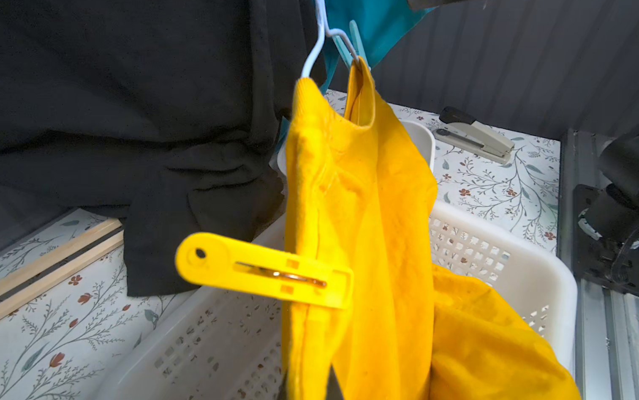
### What distance is there between the surface at (547, 121) and the surface at (212, 325)? Roughly is fine.
~78cm

### What distance is there between the surface at (24, 288) and the surface at (455, 233)? Roughly is fine.
~54cm

### What distance is there between the surface at (596, 56) and the surface at (31, 212)? Roughly is fine.
~105cm

